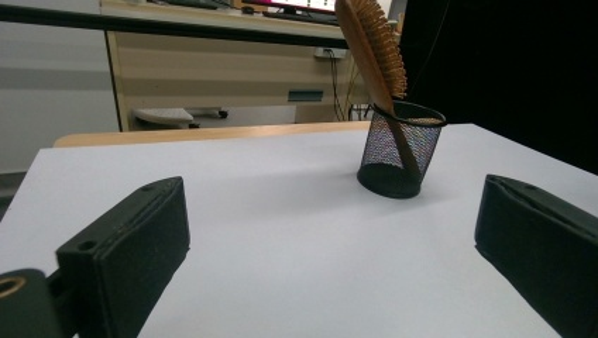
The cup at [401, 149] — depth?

34.2 cm from the camera.

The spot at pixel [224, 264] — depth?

24.2 cm from the camera.

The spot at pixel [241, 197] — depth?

32.7 cm from the camera.

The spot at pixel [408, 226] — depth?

32.3 cm from the camera.

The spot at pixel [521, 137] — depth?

133.2 cm from the camera.

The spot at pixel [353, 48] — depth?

30.5 cm from the camera.

